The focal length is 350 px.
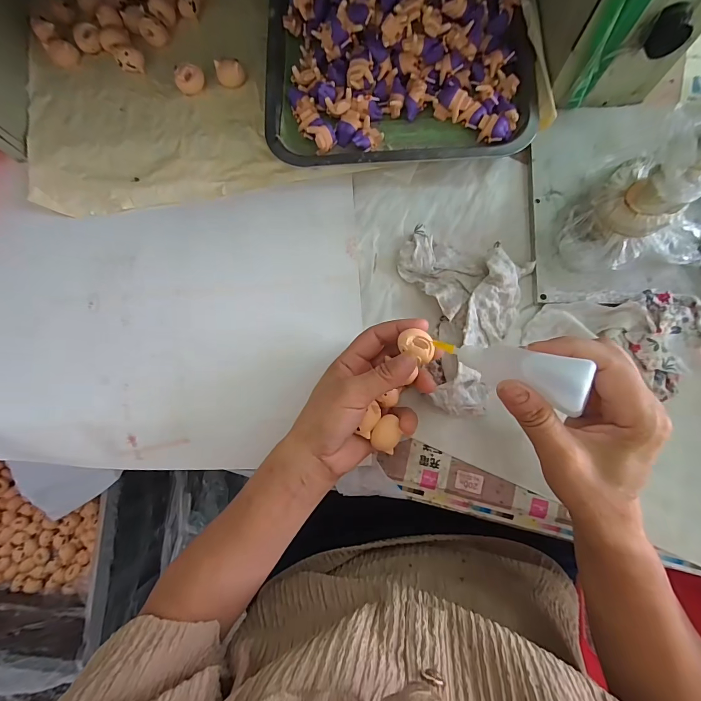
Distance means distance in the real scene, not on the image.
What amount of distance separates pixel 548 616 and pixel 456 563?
97 millimetres

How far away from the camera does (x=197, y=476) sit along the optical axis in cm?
69.7

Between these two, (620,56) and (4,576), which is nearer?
(620,56)

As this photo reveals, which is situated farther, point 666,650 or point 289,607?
point 289,607

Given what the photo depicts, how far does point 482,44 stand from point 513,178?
0.136m

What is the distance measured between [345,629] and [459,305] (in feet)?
0.876

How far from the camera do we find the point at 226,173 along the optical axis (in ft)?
1.224

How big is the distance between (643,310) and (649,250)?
0.053 m

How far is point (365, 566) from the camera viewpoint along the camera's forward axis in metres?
0.353

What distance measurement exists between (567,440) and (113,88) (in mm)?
545

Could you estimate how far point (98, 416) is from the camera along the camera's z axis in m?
0.343

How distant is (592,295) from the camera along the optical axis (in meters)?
0.319

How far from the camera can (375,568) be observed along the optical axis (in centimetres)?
34.2

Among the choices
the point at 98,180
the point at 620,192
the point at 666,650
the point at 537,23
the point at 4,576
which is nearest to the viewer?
the point at 666,650

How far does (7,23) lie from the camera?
1.303 feet

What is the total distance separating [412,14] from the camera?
318 mm

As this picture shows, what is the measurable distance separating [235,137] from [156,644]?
0.446 metres

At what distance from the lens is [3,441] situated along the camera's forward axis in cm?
37.2

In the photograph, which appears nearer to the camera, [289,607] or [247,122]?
[289,607]

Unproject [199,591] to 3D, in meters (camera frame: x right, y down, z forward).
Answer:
(-0.118, 0.190, 0.278)

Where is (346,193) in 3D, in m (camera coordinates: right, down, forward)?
(-0.004, -0.162, 0.365)

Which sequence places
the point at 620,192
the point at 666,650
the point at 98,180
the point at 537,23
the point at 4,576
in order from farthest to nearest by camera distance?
the point at 4,576, the point at 98,180, the point at 537,23, the point at 620,192, the point at 666,650

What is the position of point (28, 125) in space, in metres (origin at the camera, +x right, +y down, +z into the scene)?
(-0.348, -0.243, 0.382)
